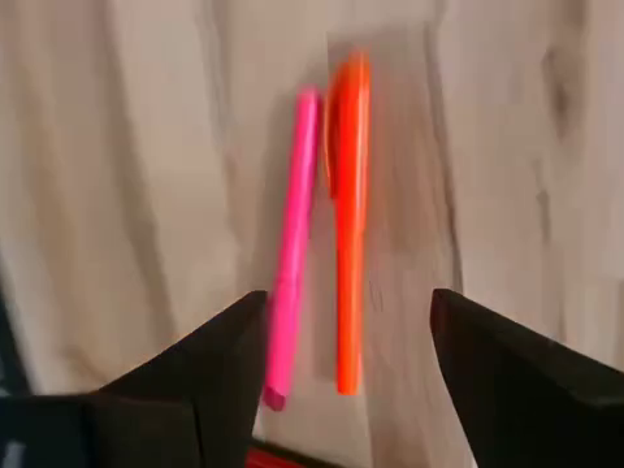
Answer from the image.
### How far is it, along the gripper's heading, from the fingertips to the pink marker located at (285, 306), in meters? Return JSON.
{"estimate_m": 0.060}

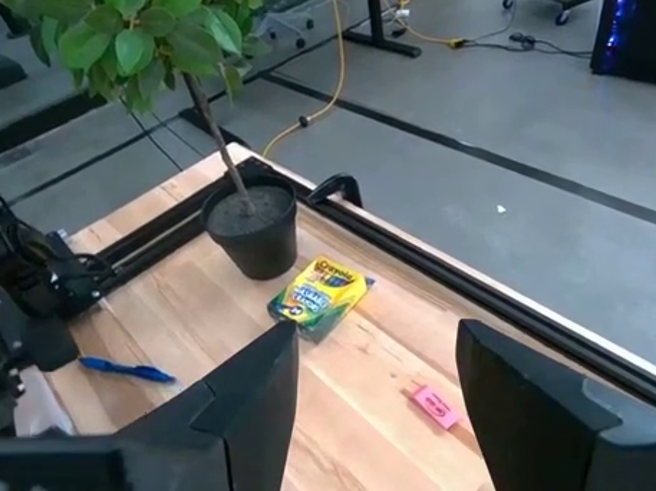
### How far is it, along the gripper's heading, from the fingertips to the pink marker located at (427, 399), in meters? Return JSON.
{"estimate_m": 0.291}

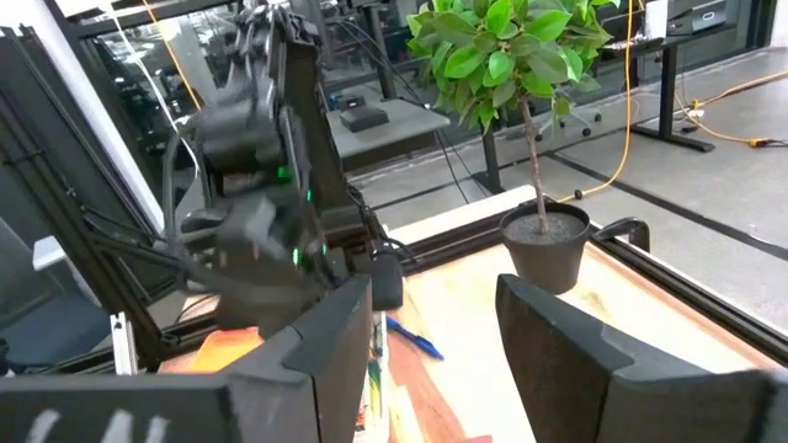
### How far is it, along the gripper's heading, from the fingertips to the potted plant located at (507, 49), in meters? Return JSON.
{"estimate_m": 0.318}

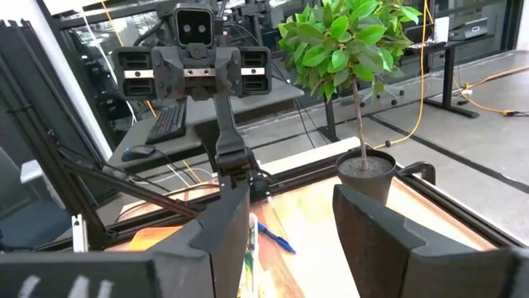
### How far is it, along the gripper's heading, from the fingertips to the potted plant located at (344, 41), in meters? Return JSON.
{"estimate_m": 0.315}

